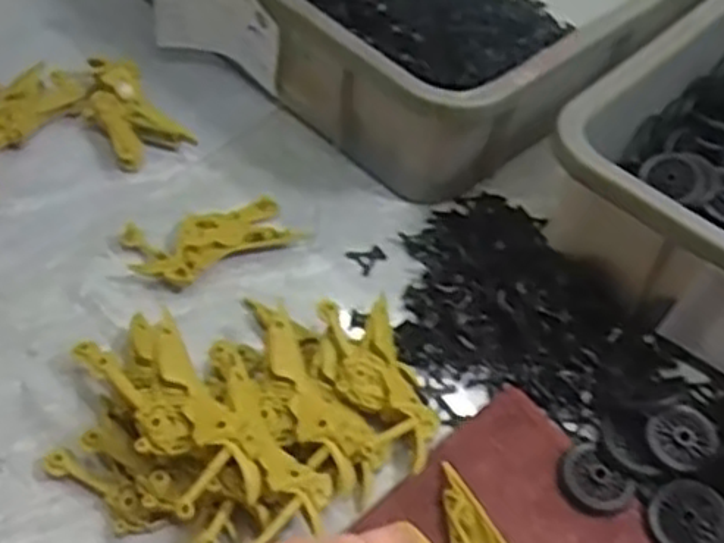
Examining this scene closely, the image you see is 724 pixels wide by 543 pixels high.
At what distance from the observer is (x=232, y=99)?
63.6 centimetres

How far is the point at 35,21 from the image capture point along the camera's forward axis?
0.644 m

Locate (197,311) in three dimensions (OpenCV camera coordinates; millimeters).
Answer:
(-93, 23, 504)

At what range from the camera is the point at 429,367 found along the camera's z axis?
1.614 feet

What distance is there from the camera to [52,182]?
0.558 metres

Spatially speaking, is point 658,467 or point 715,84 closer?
point 658,467

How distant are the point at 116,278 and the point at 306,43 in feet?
0.593

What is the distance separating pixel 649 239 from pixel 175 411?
264mm

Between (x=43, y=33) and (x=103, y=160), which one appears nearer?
(x=103, y=160)

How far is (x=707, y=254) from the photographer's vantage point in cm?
45.2

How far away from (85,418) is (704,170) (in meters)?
0.392

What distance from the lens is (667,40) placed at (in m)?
0.566

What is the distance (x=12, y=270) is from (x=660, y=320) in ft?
1.224

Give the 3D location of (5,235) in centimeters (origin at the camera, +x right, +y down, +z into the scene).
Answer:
(-21.3, -2.1, 52.9)

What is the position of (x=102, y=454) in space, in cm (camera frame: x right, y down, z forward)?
(-12.5, 8.8, 42.6)

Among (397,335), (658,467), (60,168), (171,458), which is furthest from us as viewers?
(60,168)

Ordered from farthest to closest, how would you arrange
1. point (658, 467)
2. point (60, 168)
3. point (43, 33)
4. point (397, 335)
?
point (43, 33) > point (60, 168) > point (397, 335) > point (658, 467)

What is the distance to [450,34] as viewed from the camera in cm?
66.2

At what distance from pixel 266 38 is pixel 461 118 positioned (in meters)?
0.151

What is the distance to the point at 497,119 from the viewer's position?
0.539 m

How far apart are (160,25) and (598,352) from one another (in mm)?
370

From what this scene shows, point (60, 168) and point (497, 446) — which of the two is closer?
point (497, 446)

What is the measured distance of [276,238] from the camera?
1.756 ft
